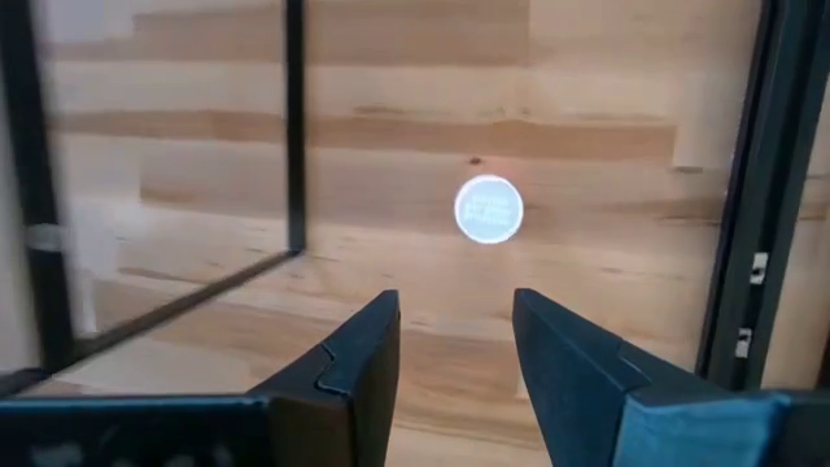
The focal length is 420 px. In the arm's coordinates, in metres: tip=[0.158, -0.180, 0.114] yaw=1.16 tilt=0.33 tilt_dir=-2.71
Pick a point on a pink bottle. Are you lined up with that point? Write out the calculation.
Pink bottle: at (489, 209)
Where the gripper would land: (499, 235)
Gap right in the image ~ 0.000 m
Gap up in the image ~ 0.021 m
Image right, in the arm's axes = (cos(yaw), sin(yaw)) = (cos(1.16), sin(1.16)) = (0.399, 0.917)
Image up, in the arm's axes = (-sin(yaw), cos(yaw)) = (-0.917, 0.399)
Move = gap right * image right + gap up * image up = 0.000 * (0.399, 0.917) + 0.021 * (-0.917, 0.399) = (-0.019, 0.008) m
Target = tip + move = (0.158, -0.180) + (-0.019, 0.008) = (0.139, -0.172) m
Distance to move = sqrt((-0.019)**2 + 0.008**2) = 0.021 m
Lined up (within 0.02 m)? 0.021 >= 0.02, so no
